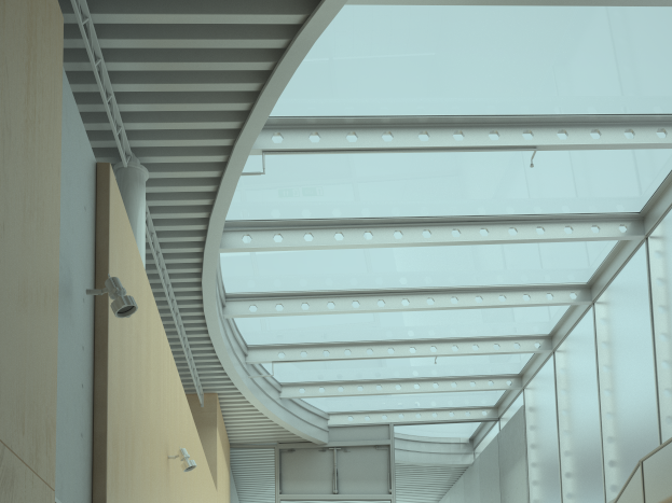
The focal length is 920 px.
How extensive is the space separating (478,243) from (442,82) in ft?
7.89

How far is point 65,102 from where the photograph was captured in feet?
16.0

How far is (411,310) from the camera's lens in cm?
1150

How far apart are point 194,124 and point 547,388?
771 centimetres

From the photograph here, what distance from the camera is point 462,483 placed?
51.4ft

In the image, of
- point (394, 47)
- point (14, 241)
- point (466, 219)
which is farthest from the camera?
point (466, 219)

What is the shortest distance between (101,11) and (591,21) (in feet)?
11.2

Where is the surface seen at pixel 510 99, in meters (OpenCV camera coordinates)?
(1.43, -1.17, 8.24)

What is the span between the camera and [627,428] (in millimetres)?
10062

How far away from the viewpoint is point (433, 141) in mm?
8400

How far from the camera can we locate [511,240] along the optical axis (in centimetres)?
999

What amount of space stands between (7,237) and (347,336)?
31.4 ft

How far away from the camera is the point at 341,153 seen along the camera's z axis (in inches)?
329

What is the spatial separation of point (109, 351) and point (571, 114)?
4931 millimetres

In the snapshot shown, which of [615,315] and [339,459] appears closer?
[615,315]

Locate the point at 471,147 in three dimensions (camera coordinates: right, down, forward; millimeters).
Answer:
(1145, -829, 8390)

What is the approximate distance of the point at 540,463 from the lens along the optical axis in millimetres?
13383

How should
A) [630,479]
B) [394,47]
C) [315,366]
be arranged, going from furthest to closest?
1. [315,366]
2. [394,47]
3. [630,479]

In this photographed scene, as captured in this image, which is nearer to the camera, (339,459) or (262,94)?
(262,94)

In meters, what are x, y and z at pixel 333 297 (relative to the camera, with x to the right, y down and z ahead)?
(-0.03, 0.53, 11.46)

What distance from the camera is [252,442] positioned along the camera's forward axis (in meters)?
15.8

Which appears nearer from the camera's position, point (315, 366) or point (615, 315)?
point (615, 315)

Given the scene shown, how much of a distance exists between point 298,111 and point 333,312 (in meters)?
3.64
